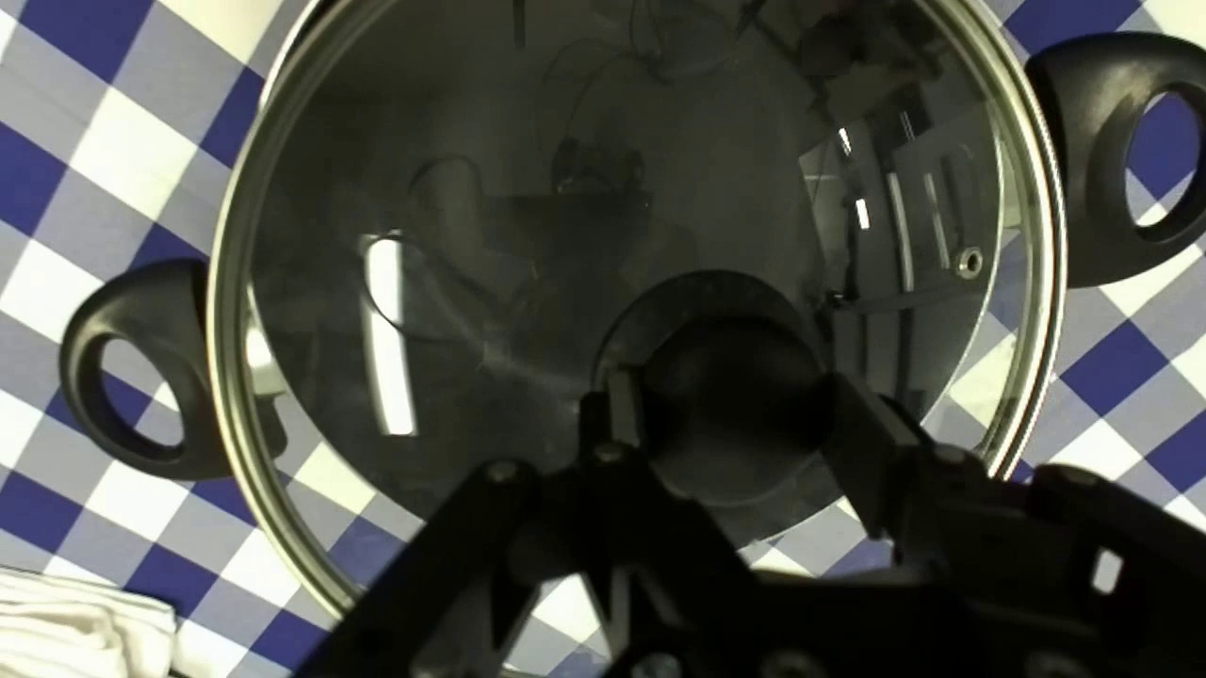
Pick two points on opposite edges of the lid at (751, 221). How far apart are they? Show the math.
Physical size ≈ 23.6 cm
Edge pixels: (211, 331), (1049, 161)
Size in pixels = √((1049 - 211)² + (331 - 161)²) = 855 px
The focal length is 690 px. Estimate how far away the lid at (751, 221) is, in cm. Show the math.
Distance from the camera = focal length × physical size / size in pixels = 690 × 23.6 / 855 = 19.0 cm
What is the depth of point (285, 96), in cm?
16.6
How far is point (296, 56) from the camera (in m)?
0.164
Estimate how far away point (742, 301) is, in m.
0.168
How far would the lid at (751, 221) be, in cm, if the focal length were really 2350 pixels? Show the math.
Distance from the camera = focal length × physical size / size in pixels = 2350 × 23.6 / 855 = 64.9 cm
